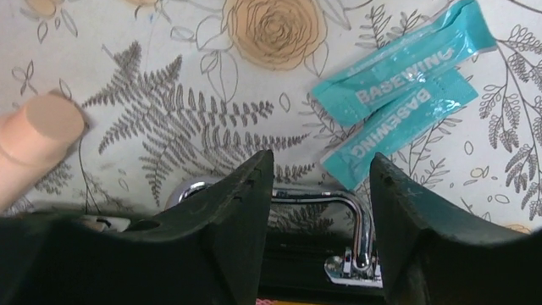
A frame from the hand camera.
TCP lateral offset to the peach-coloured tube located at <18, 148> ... left 131 millimetres
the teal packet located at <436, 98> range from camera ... 159 millimetres
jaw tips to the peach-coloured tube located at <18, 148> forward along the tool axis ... 7 millimetres
